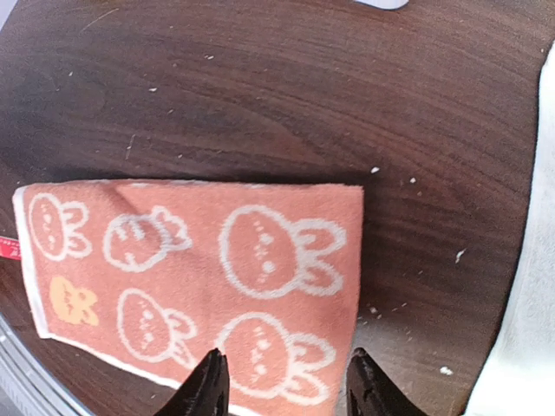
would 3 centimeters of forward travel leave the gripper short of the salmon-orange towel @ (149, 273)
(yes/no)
Yes
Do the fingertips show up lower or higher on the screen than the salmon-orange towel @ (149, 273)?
The fingertips are lower in the photo.
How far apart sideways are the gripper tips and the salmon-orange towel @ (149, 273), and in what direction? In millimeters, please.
79 millimeters to the left, approximately.
